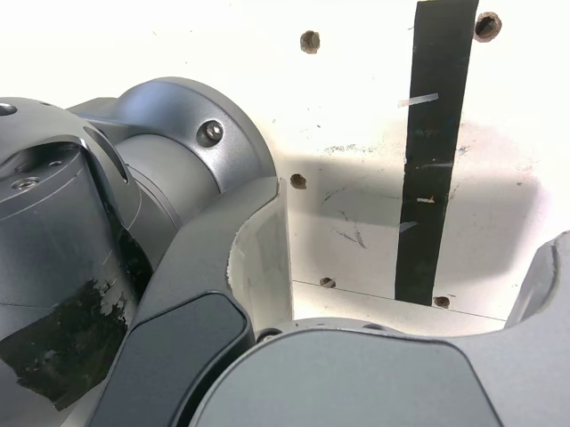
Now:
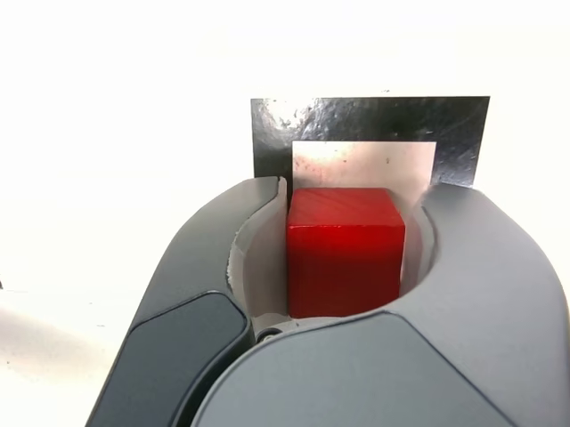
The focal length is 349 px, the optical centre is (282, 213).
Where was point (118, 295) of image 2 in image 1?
out of view
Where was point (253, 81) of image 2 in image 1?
out of view
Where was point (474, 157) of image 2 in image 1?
out of view
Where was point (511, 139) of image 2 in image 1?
out of view
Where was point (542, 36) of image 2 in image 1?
out of view
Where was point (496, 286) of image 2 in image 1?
out of view
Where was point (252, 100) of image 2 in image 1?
out of view
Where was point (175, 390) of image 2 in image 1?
on the gripper
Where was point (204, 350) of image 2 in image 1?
on the gripper
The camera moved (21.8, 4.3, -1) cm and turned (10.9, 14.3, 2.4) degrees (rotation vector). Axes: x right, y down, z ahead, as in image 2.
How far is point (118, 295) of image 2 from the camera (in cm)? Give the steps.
In image 1: out of view, so can't triangulate
Estimated depth ≈ 20.2 cm
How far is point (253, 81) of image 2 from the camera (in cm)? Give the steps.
In image 1: out of view, so can't triangulate
Estimated depth ≈ 14.8 cm
